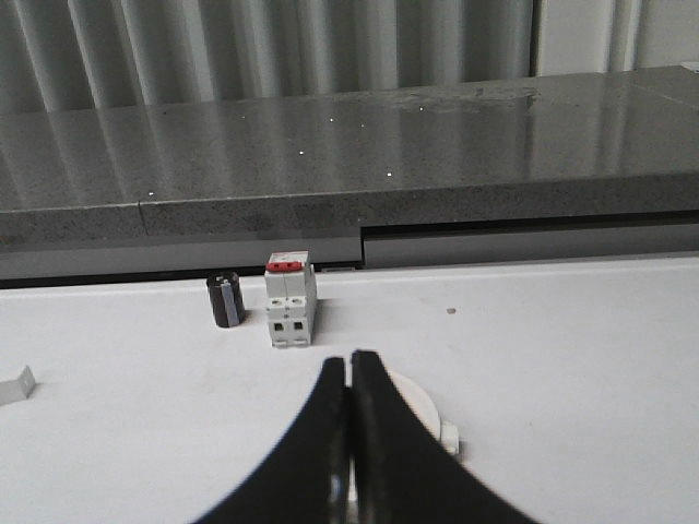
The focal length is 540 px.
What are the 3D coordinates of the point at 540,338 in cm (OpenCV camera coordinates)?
(16.5, 7.6, 45.9)

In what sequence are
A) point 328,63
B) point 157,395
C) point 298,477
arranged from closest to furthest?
point 298,477, point 157,395, point 328,63

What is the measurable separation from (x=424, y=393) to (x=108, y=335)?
31.4 cm

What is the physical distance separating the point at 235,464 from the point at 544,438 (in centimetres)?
20.8

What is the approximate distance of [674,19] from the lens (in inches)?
38.82

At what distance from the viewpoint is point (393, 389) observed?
0.309ft

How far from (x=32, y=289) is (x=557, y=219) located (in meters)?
0.589

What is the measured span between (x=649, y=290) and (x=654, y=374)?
12.7 cm

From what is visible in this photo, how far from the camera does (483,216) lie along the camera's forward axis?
1.794 feet

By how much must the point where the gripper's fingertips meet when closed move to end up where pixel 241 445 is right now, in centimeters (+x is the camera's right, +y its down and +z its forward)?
(-7.6, 10.6, 26.2)

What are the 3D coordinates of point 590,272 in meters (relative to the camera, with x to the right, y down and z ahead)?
(0.248, 0.023, 0.550)

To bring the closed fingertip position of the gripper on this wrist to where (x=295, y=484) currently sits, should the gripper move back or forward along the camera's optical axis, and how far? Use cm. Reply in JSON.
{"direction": "back", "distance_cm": 4.8}

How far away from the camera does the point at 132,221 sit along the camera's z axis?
22.77 inches

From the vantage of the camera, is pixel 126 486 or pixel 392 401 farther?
pixel 126 486

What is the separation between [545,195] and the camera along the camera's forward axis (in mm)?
532

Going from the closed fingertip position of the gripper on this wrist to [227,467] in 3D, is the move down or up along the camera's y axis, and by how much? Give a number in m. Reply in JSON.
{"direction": "down", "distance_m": 0.114}

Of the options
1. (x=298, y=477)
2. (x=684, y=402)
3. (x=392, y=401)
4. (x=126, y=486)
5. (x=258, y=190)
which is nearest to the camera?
(x=298, y=477)

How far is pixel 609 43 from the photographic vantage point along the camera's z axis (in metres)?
0.999

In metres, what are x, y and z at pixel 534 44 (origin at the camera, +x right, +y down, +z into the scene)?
(0.357, -0.389, 1.027)

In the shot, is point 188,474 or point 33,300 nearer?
point 188,474

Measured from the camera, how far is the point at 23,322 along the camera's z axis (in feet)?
1.810

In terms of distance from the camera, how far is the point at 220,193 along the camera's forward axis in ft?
1.886

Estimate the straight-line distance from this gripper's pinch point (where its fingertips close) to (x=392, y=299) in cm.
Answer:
42.0

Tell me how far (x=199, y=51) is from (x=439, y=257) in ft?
2.388

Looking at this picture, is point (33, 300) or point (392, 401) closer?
point (392, 401)

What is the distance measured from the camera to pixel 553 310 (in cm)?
49.6

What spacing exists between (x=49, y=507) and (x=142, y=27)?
3.137ft
